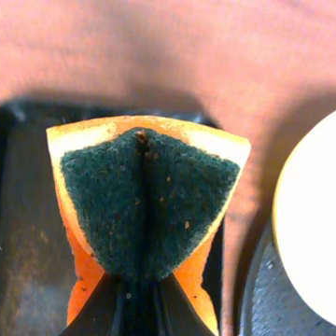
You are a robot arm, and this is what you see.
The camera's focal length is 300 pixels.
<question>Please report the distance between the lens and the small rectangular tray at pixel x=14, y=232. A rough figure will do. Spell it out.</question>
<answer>Twenty-four centimetres.</answer>
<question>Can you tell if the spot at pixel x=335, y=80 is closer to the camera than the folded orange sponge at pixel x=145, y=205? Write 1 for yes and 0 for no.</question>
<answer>0</answer>
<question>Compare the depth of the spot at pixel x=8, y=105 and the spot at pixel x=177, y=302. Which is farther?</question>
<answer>The spot at pixel x=8, y=105.</answer>
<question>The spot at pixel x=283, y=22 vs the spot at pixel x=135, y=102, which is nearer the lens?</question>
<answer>The spot at pixel x=135, y=102.</answer>
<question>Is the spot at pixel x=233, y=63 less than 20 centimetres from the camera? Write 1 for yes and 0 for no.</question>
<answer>0</answer>
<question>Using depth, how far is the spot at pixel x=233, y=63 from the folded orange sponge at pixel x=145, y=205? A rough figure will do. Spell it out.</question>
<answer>Twenty-six centimetres.</answer>
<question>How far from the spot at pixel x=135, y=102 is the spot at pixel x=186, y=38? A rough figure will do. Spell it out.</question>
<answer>Eight centimetres.</answer>
